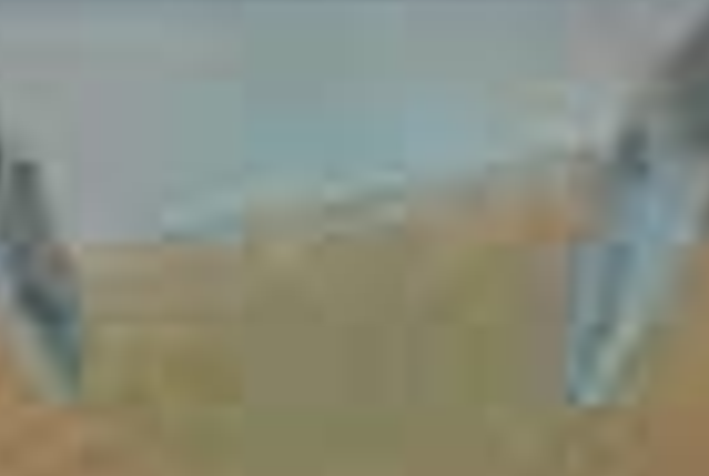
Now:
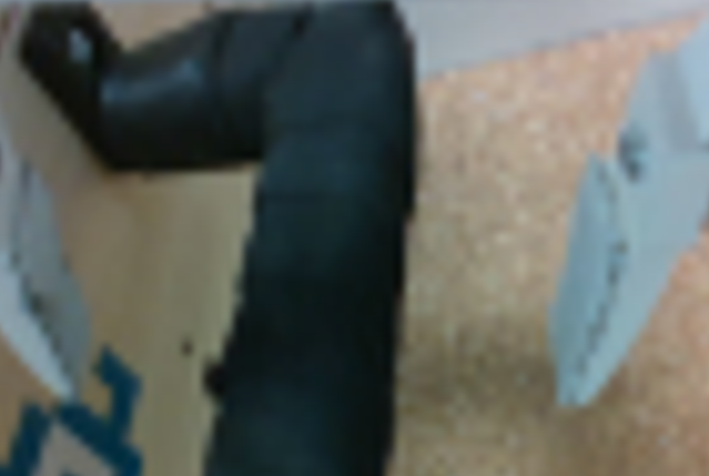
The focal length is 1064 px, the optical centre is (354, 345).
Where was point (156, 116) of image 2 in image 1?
out of view
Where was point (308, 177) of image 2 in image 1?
out of view
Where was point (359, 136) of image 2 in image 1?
out of view
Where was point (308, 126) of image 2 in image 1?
out of view
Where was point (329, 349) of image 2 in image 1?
out of view
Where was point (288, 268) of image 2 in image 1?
out of view
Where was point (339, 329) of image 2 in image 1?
out of view
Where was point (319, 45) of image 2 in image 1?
out of view
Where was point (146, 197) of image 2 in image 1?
out of view
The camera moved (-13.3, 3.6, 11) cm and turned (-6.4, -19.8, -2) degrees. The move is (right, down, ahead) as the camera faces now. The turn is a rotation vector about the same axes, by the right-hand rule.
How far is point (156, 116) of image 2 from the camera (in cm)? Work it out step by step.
Same point in image 1: out of view, so can't triangulate
Estimated depth ≈ 23.8 cm
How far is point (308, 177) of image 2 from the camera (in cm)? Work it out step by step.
Same point in image 1: out of view, so can't triangulate
Estimated depth ≈ 19.6 cm
